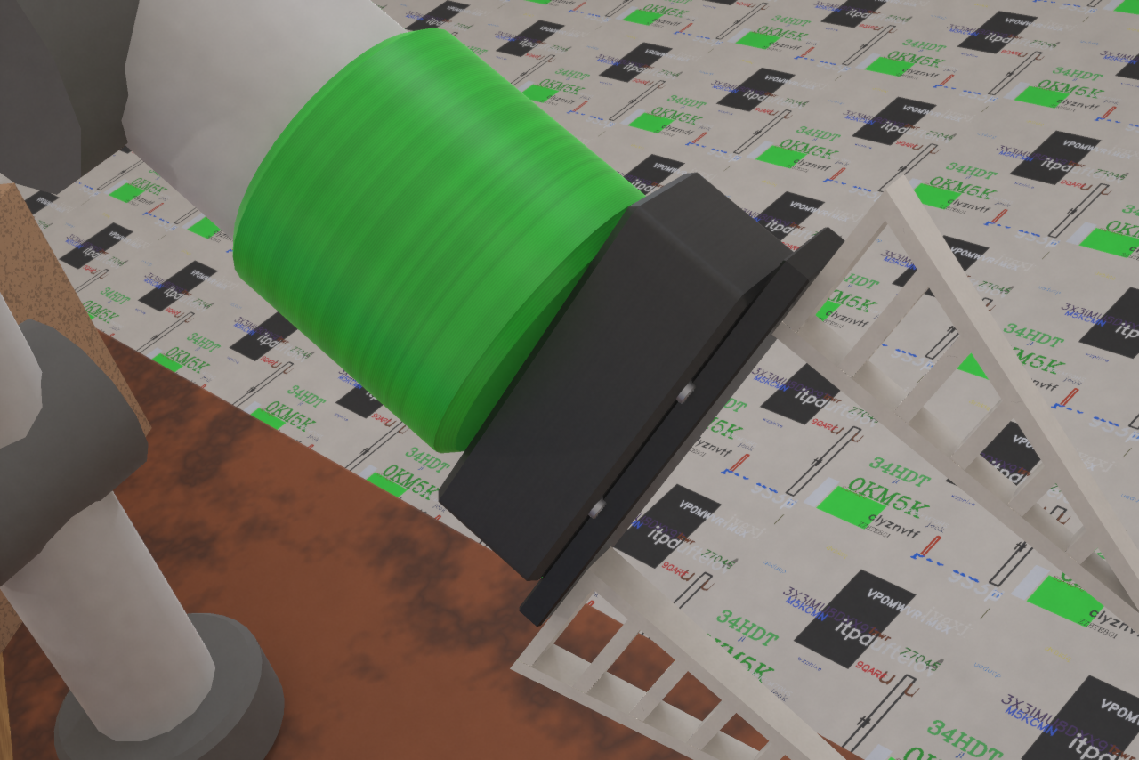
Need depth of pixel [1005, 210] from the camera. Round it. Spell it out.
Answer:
One hundred ninety-three centimetres.
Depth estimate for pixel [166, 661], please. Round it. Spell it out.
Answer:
Sixty-seven centimetres.
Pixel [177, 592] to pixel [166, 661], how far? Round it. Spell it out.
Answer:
Fourteen centimetres.
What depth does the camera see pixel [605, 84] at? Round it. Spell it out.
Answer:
Two hundred forty-four centimetres.
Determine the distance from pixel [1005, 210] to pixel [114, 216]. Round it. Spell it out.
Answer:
One hundred thirty-nine centimetres.
